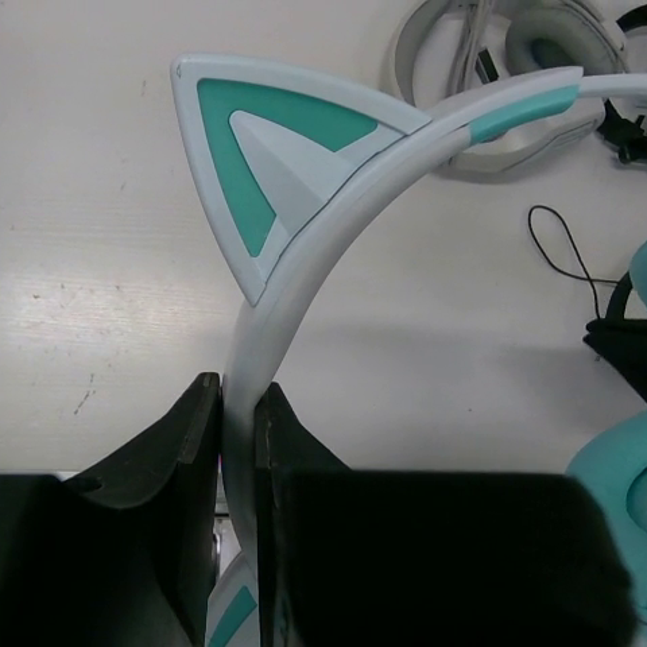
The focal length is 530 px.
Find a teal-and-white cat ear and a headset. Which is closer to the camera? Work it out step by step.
Teal-and-white cat ear: at (276, 135), depth ≈ 10.8 cm
Headset: at (551, 33), depth ≈ 49.0 cm
Compare the depths: 10.8 < 49.0
Closer: teal-and-white cat ear
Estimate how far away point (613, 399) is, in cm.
55.9
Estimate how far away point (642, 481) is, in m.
0.165
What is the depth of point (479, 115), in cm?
10.4
